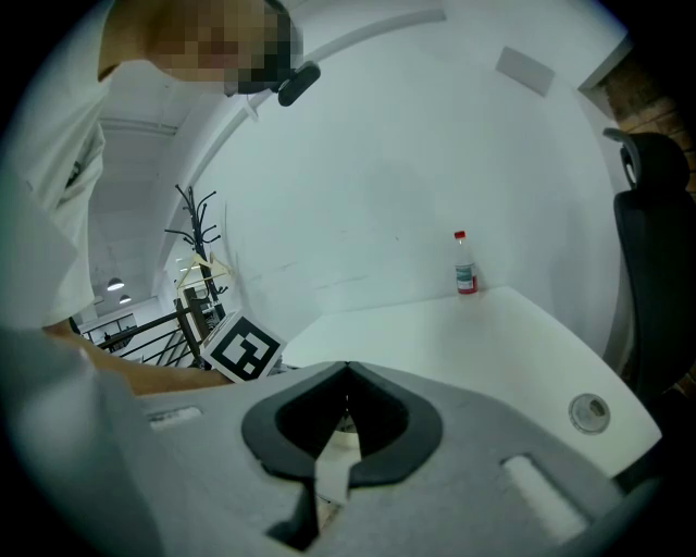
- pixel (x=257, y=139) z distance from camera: 0.759 metres
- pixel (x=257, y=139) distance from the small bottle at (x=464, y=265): 1.277 metres
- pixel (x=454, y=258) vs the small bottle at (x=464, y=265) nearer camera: The small bottle at (x=464, y=265)
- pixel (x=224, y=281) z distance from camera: 1.205 metres
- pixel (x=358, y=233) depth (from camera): 0.665 metres
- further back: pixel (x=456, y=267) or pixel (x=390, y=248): Pixel (x=390, y=248)
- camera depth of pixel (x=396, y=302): 0.668 metres
